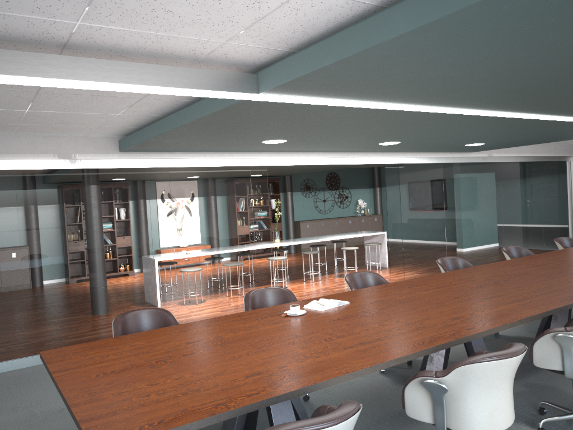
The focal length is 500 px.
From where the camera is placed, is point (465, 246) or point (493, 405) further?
point (465, 246)

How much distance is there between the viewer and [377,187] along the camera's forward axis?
14.8m

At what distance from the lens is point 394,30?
1830 mm

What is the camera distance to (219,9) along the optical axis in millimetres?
1890

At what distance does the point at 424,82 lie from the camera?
2.64 m

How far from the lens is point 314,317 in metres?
3.10

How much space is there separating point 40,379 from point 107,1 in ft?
12.3

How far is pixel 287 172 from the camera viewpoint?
11271mm

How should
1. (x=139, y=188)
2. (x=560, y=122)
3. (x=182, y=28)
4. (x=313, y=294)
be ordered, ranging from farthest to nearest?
(x=313, y=294) > (x=139, y=188) > (x=560, y=122) > (x=182, y=28)

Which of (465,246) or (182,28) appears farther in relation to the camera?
(465,246)

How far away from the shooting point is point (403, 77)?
250cm

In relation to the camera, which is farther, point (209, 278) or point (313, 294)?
point (313, 294)

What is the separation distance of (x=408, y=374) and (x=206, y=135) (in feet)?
8.45

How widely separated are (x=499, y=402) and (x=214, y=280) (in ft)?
13.3

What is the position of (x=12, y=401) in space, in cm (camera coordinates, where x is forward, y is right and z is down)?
(389, -215, 146)

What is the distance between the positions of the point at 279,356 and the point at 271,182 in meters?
10.7

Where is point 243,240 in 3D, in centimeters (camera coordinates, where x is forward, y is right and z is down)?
(601, -53, 31)

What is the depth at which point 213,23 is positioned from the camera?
6.65 feet

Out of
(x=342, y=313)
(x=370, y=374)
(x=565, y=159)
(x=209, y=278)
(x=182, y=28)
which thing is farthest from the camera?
(x=565, y=159)

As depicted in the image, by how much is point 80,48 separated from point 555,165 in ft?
32.1

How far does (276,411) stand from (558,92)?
260 cm

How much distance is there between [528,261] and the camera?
4828mm

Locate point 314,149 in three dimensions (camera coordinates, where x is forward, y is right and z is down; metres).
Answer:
(6.02, 0.34, -0.80)
